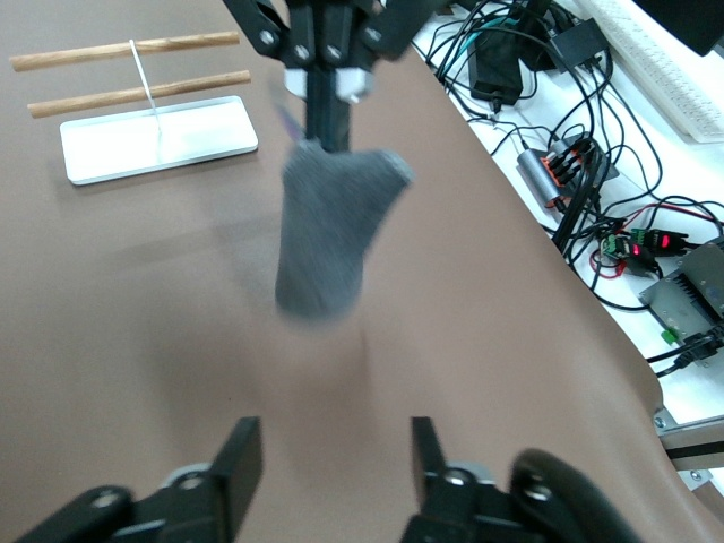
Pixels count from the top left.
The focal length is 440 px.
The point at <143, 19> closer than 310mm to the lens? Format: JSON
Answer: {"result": false}
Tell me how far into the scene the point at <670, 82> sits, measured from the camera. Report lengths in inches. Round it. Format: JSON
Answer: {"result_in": 29}
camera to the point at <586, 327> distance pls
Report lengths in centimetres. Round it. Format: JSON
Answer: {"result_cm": 53}
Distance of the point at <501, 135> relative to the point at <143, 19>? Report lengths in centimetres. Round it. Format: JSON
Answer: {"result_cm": 61}
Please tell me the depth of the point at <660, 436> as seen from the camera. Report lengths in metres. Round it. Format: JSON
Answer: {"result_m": 0.47}
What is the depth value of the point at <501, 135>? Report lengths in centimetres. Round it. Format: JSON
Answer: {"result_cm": 72}
